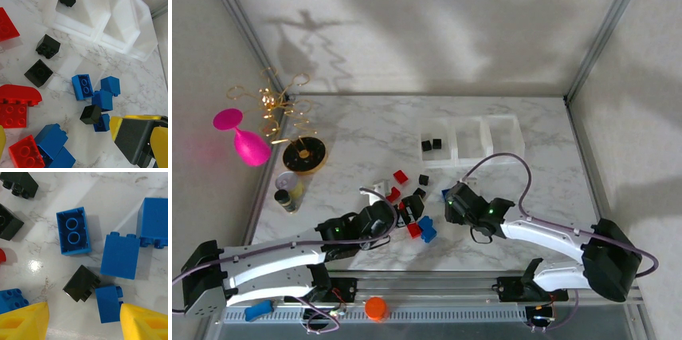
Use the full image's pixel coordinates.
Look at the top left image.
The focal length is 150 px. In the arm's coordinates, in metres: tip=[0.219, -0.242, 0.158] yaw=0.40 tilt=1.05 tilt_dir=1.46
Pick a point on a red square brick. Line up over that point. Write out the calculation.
Red square brick: pixel (27, 155)
Spot straight below the gripper: (10, 135)
Error right in the image ~ 0.018 m
Error up in the image ~ -0.024 m
Image right, in the arm's axes = (cos(yaw), sin(yaw)) = (cos(0.40), sin(0.40)) = (0.921, 0.389)
Image up, in the arm's axes = (-sin(yaw), cos(yaw)) = (-0.389, 0.921)
Move = error right * image right + error up * image up = 0.018 * (0.921, 0.389) + (-0.024) * (-0.389, 0.921) = (0.026, -0.015) m
Target = tip + move = (0.219, -0.242) + (0.026, -0.015) = (0.245, -0.257) m
Distance to move = sqrt(0.026**2 + (-0.015)**2) = 0.030 m
Already lined up (within 0.02 m)? 0.030 >= 0.02, so no
